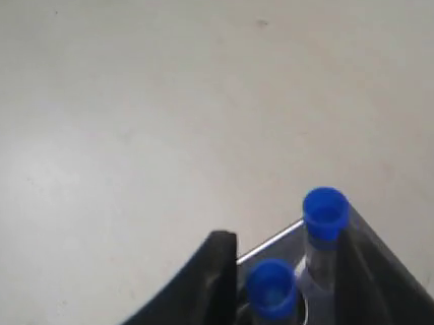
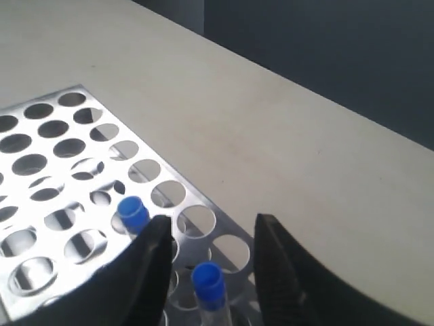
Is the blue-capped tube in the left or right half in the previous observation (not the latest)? right
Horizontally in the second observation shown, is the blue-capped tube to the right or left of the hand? left
